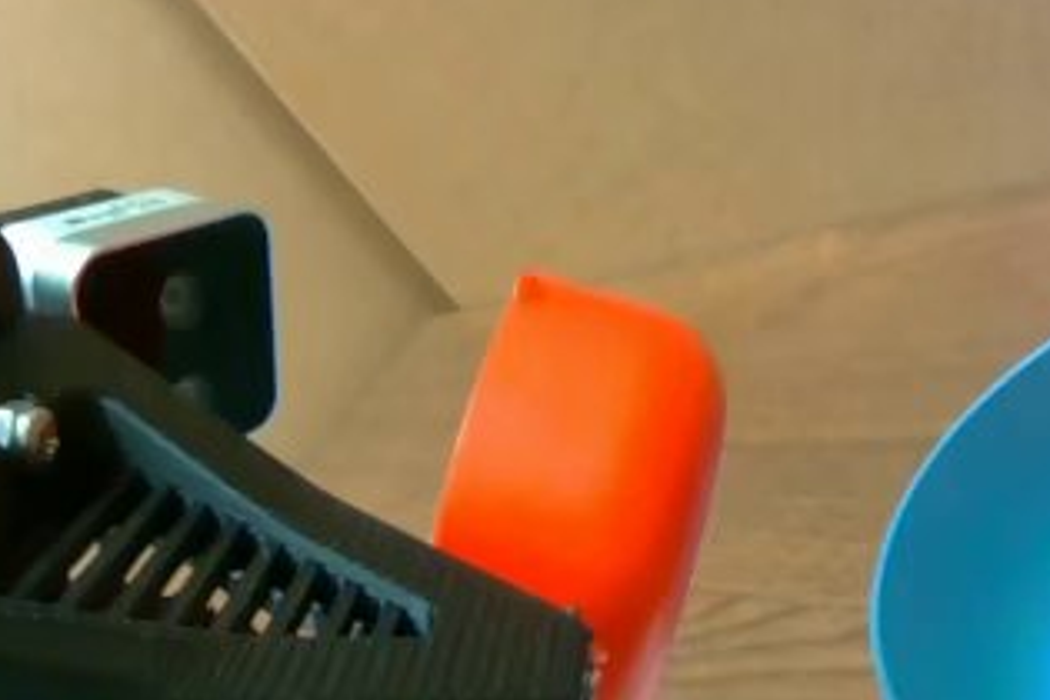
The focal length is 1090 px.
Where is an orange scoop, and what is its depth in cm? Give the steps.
Pixel: (578, 488)
Opposite edges: (447, 476), (698, 542)
Size in pixels = √((698 - 447)² + (542 - 476)²) = 260 px
Real size ≈ 2.8 cm
Distance from the camera = focal length · real size / size in pixels = 1090 · 2.8 / 260 = 11.7 cm
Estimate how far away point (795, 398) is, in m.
0.532
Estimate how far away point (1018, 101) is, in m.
0.493
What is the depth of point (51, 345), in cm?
12.3
